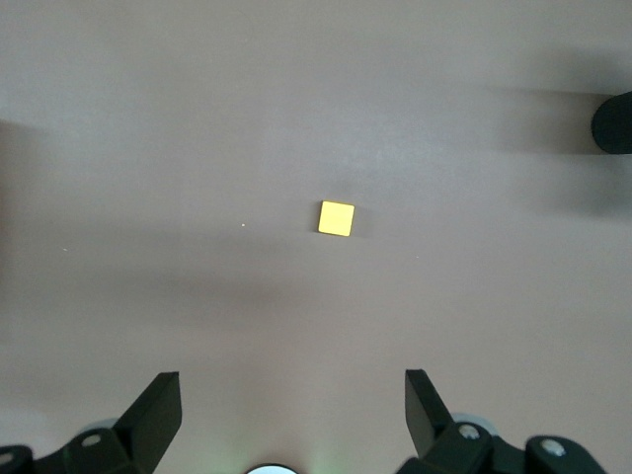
- the yellow block at [336, 218] width across: 5.5 cm
- the yellow block at [336, 218] distance from lens: 61.1 cm
